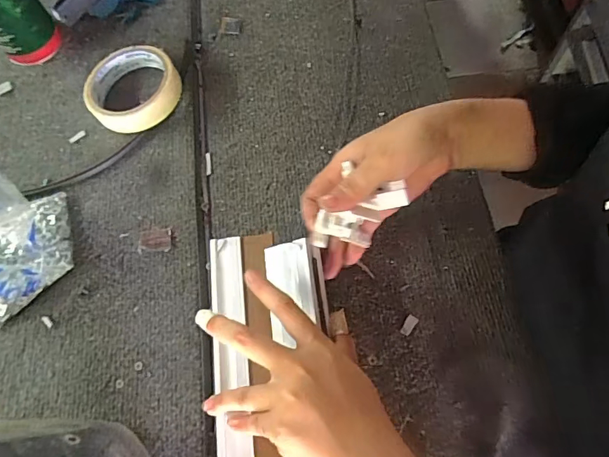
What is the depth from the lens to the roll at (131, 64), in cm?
45.2
